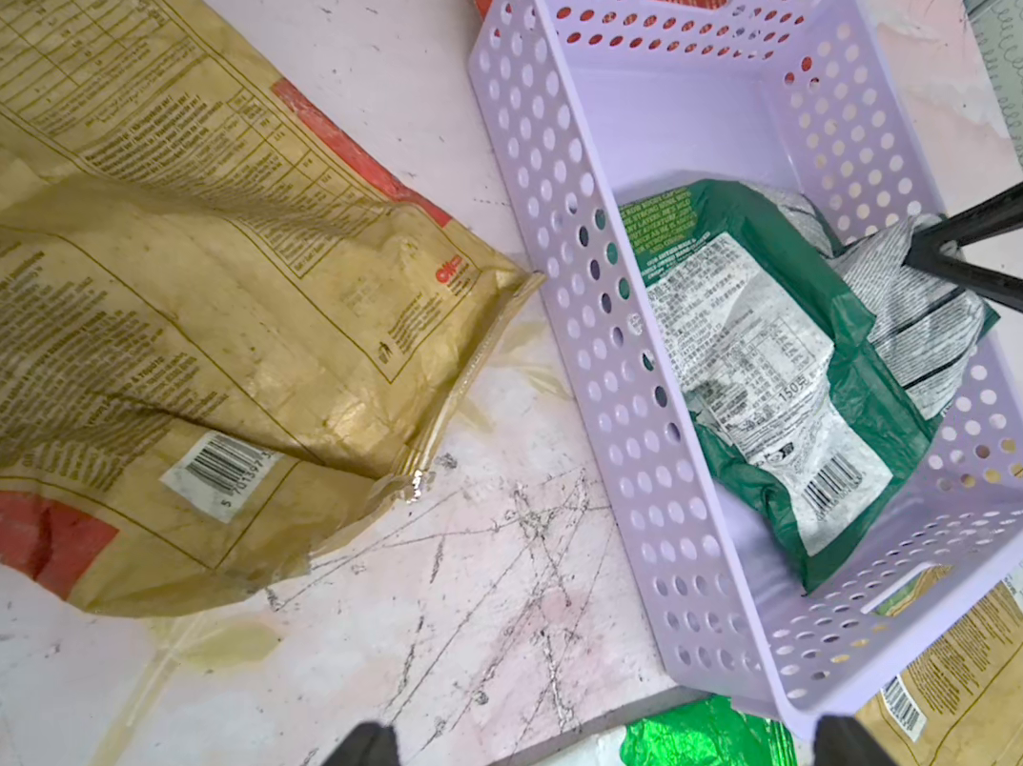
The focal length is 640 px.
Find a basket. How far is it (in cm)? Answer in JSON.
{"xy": [671, 56], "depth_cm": 40.5}
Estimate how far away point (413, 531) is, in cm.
26.4
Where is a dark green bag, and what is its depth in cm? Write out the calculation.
Position in the image: (811, 429)
Edges: (676, 190), (868, 529)
Size in the image = √((868 - 676)² + (529 - 190)²) = 390 px
Actual size ≈ 20.5 cm
Depth = focal length · actual size / size in the image = 640 · 20.5 / 390 = 33.6 cm
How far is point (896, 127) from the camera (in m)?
0.409
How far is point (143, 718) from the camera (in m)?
0.205
